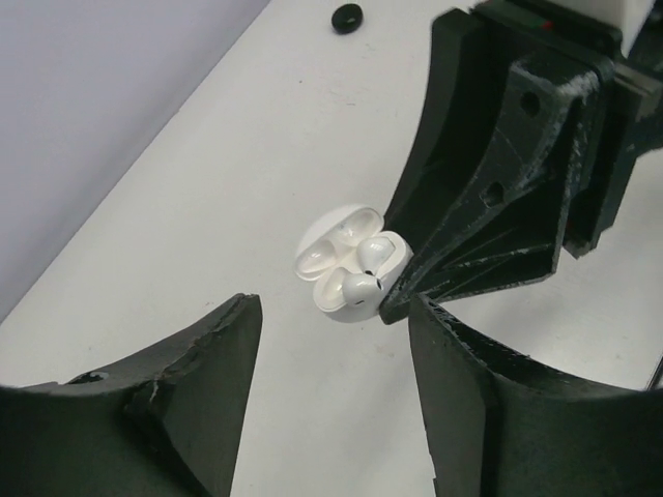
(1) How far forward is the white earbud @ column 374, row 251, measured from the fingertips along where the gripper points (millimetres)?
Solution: roughly 30 millimeters
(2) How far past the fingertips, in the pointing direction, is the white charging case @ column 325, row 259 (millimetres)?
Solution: roughly 33 millimeters
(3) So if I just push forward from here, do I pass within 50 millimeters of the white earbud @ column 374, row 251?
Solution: yep
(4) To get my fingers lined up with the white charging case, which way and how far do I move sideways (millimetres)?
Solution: 3 millimeters to the left
